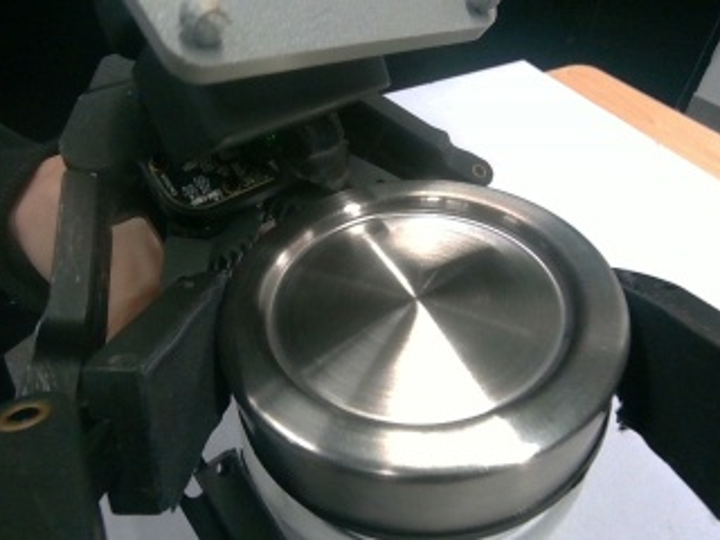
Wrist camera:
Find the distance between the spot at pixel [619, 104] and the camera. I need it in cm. 51.3cm
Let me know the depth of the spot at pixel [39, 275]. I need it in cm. 17.8cm
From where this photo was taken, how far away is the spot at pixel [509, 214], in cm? 9.3cm
